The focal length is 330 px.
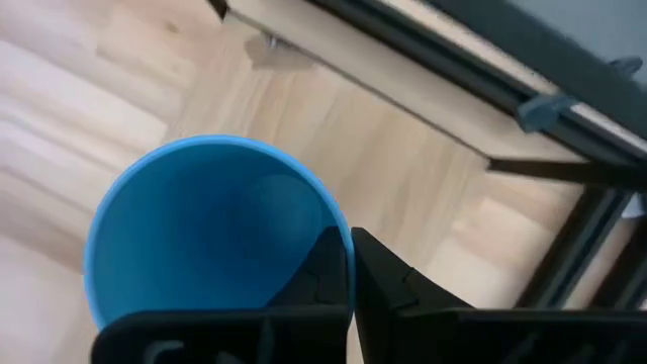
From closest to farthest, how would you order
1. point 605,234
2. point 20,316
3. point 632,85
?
point 632,85 → point 605,234 → point 20,316

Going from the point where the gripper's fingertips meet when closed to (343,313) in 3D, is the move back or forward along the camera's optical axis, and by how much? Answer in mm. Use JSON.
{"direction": "back", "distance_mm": 73}

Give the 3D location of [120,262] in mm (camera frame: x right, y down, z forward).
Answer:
(-62, 24, 100)

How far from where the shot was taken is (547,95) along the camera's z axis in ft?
0.759

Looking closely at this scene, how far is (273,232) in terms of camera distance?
170mm

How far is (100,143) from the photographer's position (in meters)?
0.258

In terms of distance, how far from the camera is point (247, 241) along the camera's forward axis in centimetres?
16.8

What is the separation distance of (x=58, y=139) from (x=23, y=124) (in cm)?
2.8

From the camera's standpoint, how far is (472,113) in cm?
25.6

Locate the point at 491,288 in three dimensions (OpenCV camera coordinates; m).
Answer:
(0.142, 0.087, 0.271)

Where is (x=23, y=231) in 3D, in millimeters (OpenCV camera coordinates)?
(-244, 38, 265)

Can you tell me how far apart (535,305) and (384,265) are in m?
0.250

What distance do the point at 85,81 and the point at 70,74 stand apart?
0.013m

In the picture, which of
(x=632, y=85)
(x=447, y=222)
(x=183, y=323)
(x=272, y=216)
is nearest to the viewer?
(x=183, y=323)

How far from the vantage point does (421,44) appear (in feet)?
0.779

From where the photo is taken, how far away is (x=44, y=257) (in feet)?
0.876

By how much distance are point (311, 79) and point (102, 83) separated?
0.170m

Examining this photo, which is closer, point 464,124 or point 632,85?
point 632,85

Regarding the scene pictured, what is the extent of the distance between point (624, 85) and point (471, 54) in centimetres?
17.6

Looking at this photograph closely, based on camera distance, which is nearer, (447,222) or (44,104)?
(447,222)

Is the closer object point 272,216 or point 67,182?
point 272,216

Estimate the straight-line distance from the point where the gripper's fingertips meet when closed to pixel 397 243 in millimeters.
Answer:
121

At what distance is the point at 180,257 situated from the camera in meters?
0.128

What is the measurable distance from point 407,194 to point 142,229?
0.161 meters

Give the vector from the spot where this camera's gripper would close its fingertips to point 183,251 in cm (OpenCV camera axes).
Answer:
(-6.6, 0.8, 2.1)

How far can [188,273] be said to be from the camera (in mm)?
129

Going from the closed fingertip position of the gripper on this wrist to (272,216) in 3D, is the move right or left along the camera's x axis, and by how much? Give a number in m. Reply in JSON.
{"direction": "left", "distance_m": 0.036}
